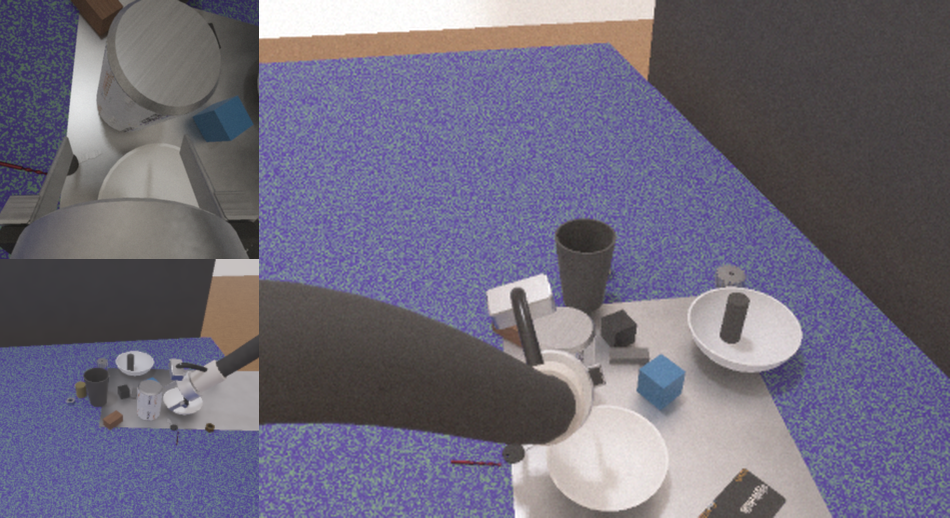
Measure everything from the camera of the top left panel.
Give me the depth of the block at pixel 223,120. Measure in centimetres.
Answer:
19 centimetres
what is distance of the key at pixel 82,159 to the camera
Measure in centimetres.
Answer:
18 centimetres
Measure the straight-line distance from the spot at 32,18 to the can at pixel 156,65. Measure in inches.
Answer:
7 inches
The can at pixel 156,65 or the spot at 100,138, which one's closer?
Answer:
the can at pixel 156,65
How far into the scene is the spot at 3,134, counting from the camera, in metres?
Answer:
0.17 metres
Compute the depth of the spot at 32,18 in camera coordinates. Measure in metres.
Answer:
0.18 metres
